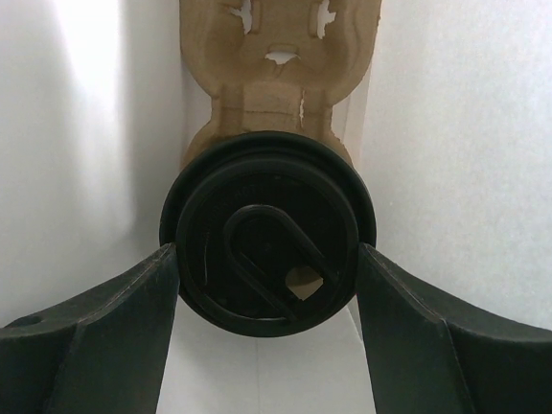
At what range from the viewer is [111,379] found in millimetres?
83

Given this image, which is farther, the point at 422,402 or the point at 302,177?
the point at 302,177

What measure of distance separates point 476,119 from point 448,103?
12 millimetres

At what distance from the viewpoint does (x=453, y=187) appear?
15.0 cm

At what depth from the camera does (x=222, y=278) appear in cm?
14.6

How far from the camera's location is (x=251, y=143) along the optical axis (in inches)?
5.58

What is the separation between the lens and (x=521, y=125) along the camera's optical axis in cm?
13.0

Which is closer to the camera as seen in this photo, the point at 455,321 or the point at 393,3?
the point at 455,321

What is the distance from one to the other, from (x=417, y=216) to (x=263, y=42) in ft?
0.323

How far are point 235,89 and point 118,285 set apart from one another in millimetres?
92

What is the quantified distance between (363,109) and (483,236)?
0.071 m

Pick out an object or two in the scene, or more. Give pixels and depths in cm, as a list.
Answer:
- brown cardboard carrier [281, 57]: 15.7 cm
- takeout coffee [266, 231]: 14.3 cm

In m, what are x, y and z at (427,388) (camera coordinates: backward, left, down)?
(-0.080, -0.032, 0.039)

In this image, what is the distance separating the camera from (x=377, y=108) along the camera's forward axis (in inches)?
6.15

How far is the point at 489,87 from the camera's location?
0.132 metres

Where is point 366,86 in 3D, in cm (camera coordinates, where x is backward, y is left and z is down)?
(-15.5, -3.7, -5.0)

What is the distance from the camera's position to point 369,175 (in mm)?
169
